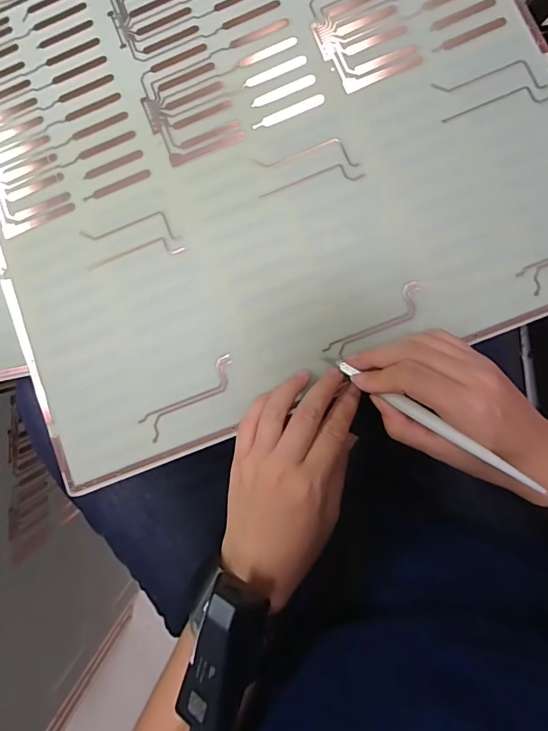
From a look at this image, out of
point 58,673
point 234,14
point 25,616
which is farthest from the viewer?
point 58,673

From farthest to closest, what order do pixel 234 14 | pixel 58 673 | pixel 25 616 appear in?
1. pixel 58 673
2. pixel 25 616
3. pixel 234 14

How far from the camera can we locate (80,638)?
68.6 centimetres

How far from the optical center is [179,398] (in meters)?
0.341

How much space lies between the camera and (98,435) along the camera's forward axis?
1.141 ft

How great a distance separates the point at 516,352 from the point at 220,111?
0.516 m

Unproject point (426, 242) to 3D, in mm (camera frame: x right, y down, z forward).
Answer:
(118, -103, 320)

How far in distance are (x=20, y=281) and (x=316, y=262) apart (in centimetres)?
25.2

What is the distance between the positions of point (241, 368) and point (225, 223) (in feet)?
0.391

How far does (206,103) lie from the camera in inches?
12.01

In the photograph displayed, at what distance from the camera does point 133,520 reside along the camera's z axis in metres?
0.387

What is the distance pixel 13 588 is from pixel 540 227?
661 mm

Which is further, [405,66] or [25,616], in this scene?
[25,616]

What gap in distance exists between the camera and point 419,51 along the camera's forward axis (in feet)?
0.959

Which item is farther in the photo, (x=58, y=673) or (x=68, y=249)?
(x=58, y=673)

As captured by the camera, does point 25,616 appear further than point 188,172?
Yes

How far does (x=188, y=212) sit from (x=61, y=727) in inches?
28.14

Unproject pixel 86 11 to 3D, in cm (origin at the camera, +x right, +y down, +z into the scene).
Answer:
(-16.9, -32.1, 29.4)

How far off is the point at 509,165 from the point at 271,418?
265mm

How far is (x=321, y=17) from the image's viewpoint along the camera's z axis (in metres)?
0.291

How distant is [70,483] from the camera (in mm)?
354

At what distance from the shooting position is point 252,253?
0.327m

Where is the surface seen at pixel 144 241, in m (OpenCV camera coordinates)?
(-0.111, -0.109, 0.326)
